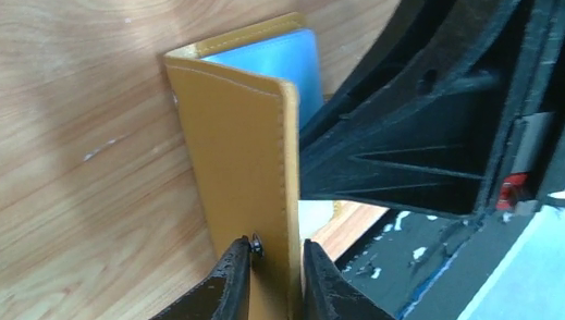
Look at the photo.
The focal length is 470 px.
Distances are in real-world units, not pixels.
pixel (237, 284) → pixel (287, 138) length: 3.7cm
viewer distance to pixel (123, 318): 18.0cm
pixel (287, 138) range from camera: 11.6cm
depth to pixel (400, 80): 15.6cm
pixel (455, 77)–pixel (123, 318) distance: 14.7cm
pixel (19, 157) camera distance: 15.1cm
